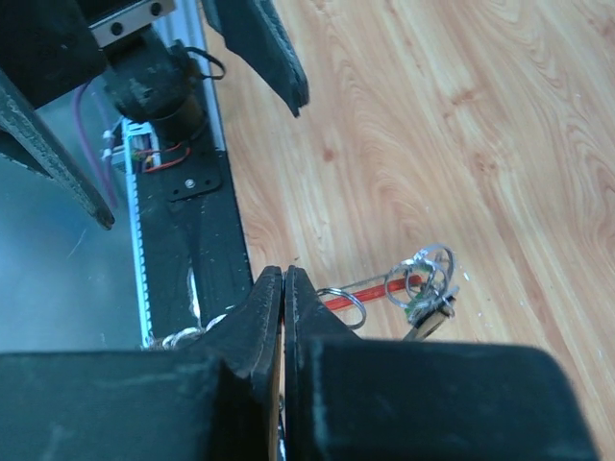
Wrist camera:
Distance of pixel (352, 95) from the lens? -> 50.1 centimetres
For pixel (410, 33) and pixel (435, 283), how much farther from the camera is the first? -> 10.1 centimetres
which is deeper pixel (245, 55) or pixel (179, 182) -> Pixel (179, 182)
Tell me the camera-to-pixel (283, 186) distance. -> 47.4 centimetres
